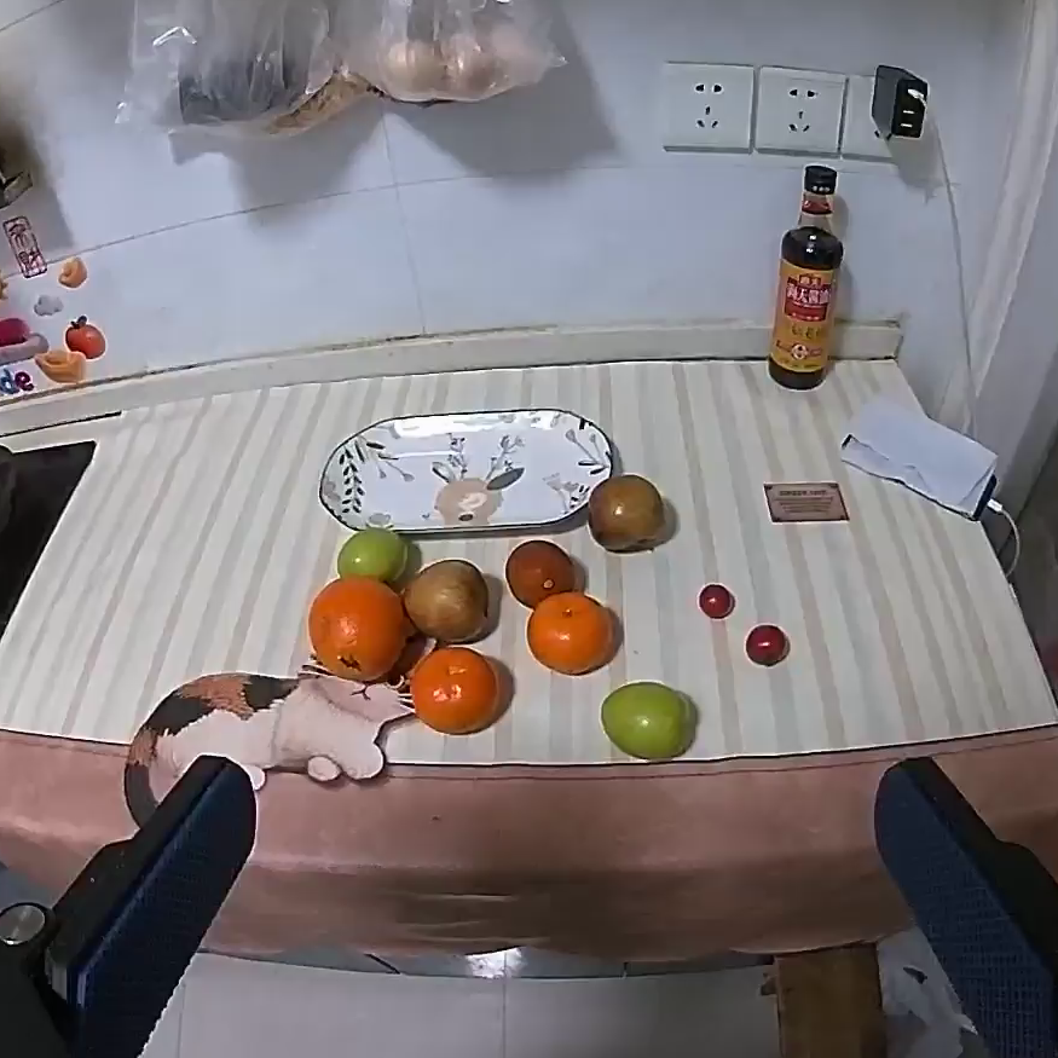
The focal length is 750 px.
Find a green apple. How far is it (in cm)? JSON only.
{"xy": [646, 717], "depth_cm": 49.1}
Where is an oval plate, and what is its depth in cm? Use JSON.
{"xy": [498, 466], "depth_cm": 70.0}
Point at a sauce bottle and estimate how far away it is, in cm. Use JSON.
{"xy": [808, 275], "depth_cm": 65.8}
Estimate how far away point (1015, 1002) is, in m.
0.063
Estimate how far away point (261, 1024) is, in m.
0.988
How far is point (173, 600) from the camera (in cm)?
62.5
